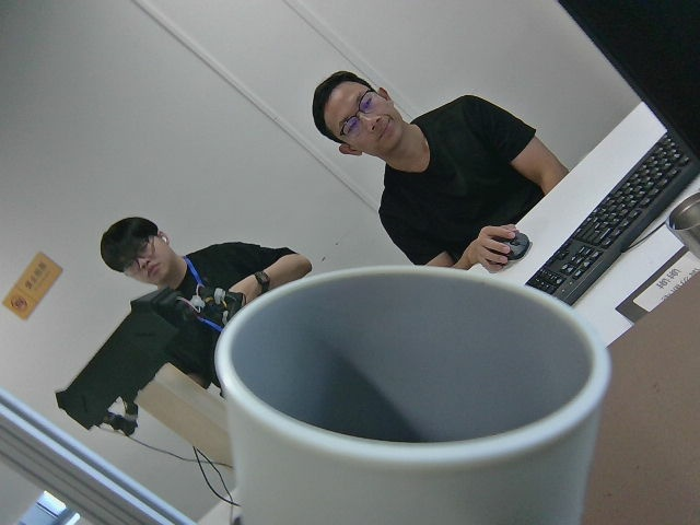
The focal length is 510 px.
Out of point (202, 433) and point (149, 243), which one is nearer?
point (202, 433)

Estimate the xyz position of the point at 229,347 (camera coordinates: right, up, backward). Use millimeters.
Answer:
(-27, -19, -111)

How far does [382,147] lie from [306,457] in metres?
1.259

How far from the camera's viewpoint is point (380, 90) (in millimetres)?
1319

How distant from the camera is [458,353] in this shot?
0.142 m

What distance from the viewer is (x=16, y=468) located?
21.70 inches

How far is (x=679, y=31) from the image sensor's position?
0.435 meters

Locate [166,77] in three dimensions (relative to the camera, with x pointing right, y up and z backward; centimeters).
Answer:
(-82.5, 82.1, -225.8)

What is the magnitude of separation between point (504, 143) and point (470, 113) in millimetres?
116

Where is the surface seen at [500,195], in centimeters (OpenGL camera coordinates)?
(38.7, 17.0, -131.5)

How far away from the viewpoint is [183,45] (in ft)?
7.272

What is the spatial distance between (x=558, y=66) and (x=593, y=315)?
1.811 meters

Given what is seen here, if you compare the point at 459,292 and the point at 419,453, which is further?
the point at 459,292

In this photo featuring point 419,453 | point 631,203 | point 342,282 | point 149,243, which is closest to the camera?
point 419,453

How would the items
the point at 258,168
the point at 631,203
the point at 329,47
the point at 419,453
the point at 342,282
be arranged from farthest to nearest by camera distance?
the point at 258,168 → the point at 329,47 → the point at 631,203 → the point at 342,282 → the point at 419,453

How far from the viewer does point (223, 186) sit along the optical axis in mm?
2382

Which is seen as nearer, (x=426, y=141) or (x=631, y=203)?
(x=631, y=203)

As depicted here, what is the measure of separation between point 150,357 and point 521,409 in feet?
4.073

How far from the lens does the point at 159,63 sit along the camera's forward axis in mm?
2245

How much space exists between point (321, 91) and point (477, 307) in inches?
49.28

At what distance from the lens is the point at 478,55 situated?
216.9 centimetres

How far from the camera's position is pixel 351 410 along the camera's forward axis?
5.75 inches
